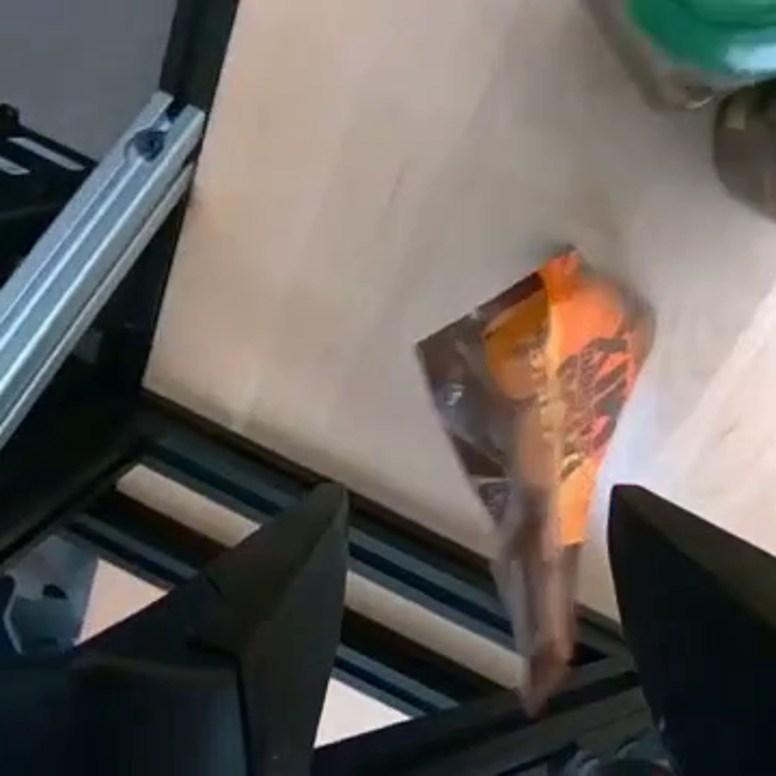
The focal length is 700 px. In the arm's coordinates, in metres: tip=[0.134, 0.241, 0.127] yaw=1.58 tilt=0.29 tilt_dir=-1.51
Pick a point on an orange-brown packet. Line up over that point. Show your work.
Orange-brown packet: at (548, 410)
Spot straight below the gripper: (494, 470)
Gap right in the picture ≈ 0.008 m
Gap up in the picture ≈ 0.008 m
Picture right, in the arm's axes = (cos(yaw), sin(yaw)) = (cos(1.58), sin(1.58)) = (-0.009, 1.000)
Picture up, in the arm's axes = (-sin(yaw), cos(yaw)) = (-1.000, -0.009)
Move = gap right * picture right + gap up * picture up = 0.008 * (-0.009, 1.000) + 0.008 * (-1.000, -0.009) = (-0.008, 0.008) m
Goal = tip + move = (0.134, 0.241) + (-0.008, 0.008) = (0.126, 0.249) m
Length of the move = sqrt((-0.008)^2 + 0.008^2) = 0.011 m
Already lined up (within 0.02 m)? 0.011 < 0.02, so yes
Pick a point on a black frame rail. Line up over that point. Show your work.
Black frame rail: at (177, 242)
Spot straight below the gripper: (494, 470)
Gap right in the picture ≈ -0.134 m
Gap up in the picture ≈ 0.015 m
Picture right, in the arm's axes = (cos(yaw), sin(yaw)) = (cos(1.58), sin(1.58)) = (-0.009, 1.000)
Picture up, in the arm's axes = (-sin(yaw), cos(yaw)) = (-1.000, -0.009)
Move = gap right * picture right + gap up * picture up = -0.134 * (-0.009, 1.000) + 0.015 * (-1.000, -0.009) = (-0.014, -0.134) m
Goal = tip + move = (0.134, 0.241) + (-0.014, -0.134) = (0.120, 0.107) m
Length of the move = sqrt((-0.014)^2 + (-0.134)^2) = 0.135 m
Already lined up (within 0.02 m)? 0.135 >= 0.02, so no
